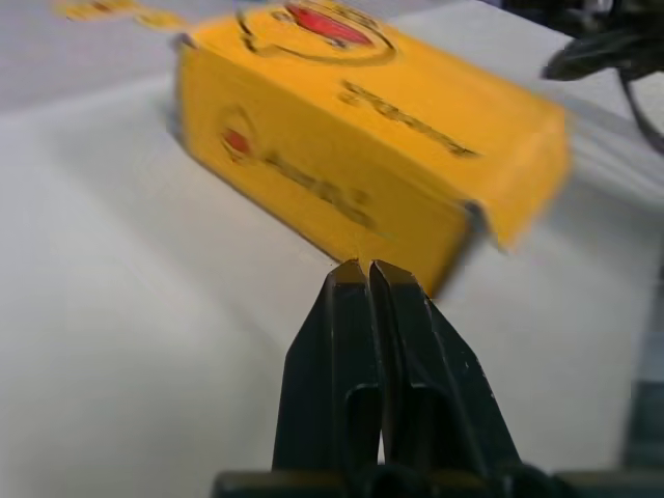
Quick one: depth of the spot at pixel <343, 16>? 27.2 centimeters or so.
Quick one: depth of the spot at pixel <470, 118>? 20.5 centimeters or so.
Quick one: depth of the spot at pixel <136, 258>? 19.5 centimeters or so.
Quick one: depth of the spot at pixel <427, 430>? 6.3 centimeters or so.
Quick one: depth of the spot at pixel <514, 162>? 18.7 centimeters or so.
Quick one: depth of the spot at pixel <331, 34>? 24.6 centimeters or so.
